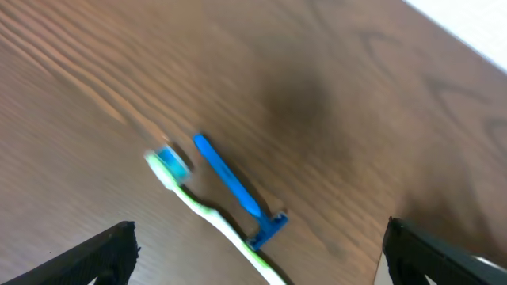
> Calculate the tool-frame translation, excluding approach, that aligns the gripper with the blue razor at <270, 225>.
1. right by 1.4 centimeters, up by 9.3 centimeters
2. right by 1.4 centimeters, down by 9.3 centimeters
2
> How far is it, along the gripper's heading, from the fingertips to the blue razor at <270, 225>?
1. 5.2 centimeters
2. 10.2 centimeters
2
